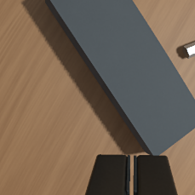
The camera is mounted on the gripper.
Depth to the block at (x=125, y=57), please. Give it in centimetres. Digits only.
18.5
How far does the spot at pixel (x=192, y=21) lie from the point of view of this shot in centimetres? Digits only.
21.2
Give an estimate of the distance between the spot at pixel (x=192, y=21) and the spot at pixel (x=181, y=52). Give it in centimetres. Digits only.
2.2
